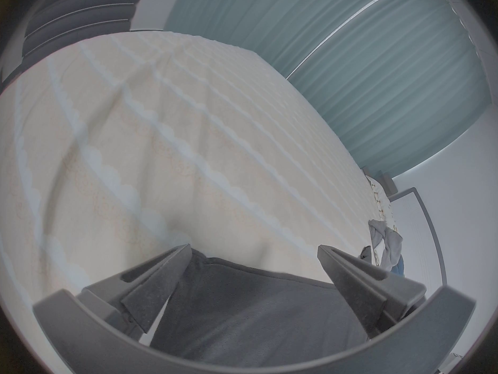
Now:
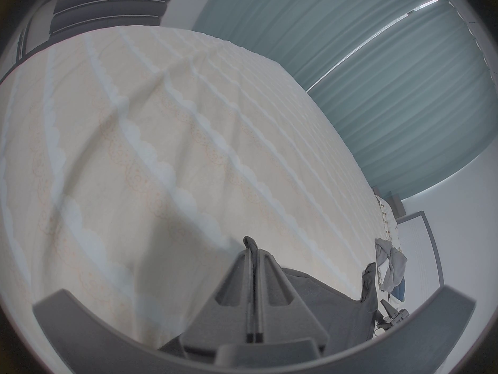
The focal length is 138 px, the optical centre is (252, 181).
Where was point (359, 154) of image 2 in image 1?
[346, 137]
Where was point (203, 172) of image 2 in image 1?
[169, 187]
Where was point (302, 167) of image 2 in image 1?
[282, 161]
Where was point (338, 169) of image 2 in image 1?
[324, 156]
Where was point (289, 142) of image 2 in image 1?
[267, 135]
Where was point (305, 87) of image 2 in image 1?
[285, 73]
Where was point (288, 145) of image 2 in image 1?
[265, 139]
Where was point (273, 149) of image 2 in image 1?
[247, 147]
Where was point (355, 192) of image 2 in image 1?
[344, 177]
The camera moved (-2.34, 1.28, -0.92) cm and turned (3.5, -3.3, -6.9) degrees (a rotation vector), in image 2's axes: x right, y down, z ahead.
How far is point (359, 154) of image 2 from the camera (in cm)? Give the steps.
In image 1: (346, 137)
Lens distortion: too large to triangulate
Estimated depth: about 118.2 cm
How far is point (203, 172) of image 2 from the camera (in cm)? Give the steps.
In image 1: (169, 187)
Lens distortion: too large to triangulate
Estimated depth: about 12.9 cm
